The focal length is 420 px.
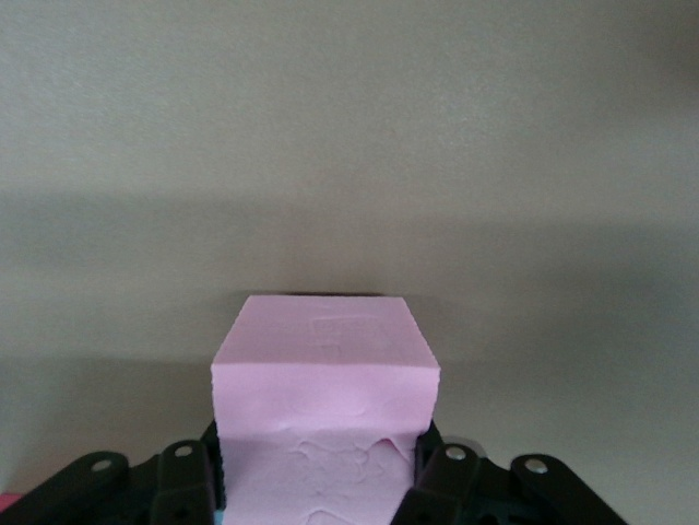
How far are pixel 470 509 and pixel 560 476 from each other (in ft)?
0.077

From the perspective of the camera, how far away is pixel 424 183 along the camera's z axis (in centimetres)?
17.6

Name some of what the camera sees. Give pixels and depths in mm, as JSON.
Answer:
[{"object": "pink matte foam cube", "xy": [323, 405], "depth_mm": 111}]

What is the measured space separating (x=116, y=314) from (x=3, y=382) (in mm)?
61

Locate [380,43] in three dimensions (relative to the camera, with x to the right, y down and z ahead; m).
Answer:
(0.011, -0.087, 0.163)

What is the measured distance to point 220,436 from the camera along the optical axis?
0.119 m

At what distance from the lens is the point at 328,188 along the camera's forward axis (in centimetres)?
17.5

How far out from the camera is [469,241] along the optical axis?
7.17 inches

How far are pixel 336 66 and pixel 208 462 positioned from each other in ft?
0.472

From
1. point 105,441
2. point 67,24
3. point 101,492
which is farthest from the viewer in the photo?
point 105,441

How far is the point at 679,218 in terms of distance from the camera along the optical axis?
0.603ft

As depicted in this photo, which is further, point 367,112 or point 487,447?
point 487,447

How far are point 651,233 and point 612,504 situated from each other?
0.141 metres

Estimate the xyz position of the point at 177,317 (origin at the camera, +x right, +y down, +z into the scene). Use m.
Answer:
(-0.077, 0.022, 0.184)

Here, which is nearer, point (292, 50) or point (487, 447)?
point (292, 50)

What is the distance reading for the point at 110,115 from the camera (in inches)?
6.47

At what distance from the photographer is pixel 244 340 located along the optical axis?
0.119m

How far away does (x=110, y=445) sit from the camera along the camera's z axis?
19.7 centimetres
